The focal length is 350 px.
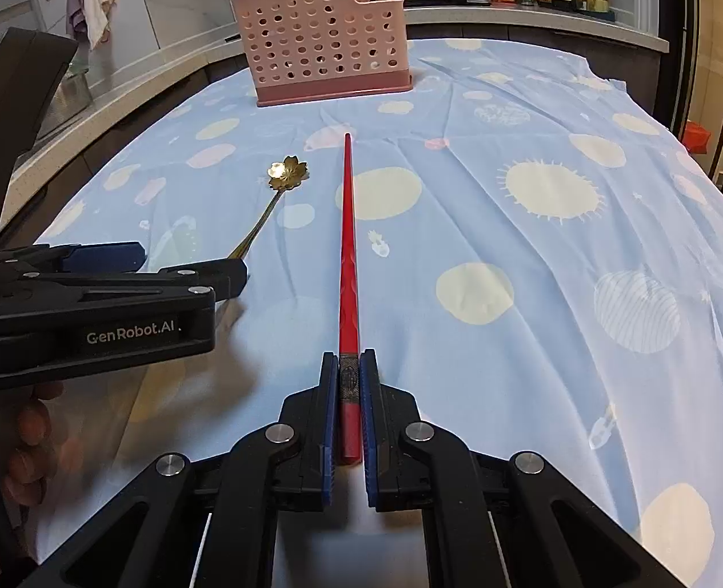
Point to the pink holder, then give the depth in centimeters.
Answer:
(328,38), 29.7 centimeters

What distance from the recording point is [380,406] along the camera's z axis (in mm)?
88

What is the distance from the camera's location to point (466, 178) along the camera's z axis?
0.661 ft

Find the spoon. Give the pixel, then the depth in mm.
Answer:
(290, 174), 222 mm

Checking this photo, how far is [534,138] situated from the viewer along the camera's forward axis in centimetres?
23.1

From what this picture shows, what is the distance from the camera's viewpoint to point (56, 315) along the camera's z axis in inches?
2.59

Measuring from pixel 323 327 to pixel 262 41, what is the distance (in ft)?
1.13

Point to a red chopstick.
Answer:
(347,241)

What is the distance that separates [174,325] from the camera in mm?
95

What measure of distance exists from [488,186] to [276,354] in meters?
0.15

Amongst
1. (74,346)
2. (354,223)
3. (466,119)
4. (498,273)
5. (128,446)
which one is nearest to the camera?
(74,346)

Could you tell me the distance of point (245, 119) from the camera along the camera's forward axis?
340mm

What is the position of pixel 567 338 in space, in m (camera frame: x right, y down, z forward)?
(0.080, 0.018, 0.121)

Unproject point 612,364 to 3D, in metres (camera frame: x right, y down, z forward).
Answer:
(0.096, 0.028, 0.109)

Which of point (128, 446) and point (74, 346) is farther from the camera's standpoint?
point (128, 446)

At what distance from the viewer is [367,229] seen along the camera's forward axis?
183mm

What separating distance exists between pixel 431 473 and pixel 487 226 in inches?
5.34

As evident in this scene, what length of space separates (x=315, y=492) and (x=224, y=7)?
1.57 metres

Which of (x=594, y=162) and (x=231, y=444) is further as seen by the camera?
(x=594, y=162)

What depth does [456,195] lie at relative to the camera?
0.19 m
